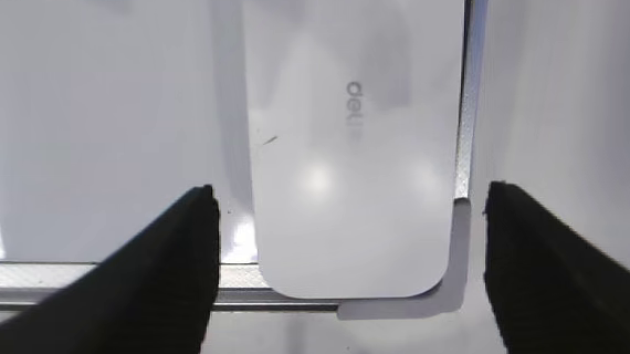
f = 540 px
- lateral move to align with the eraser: right: 0.1 cm
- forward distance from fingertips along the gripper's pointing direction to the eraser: 4.2 cm
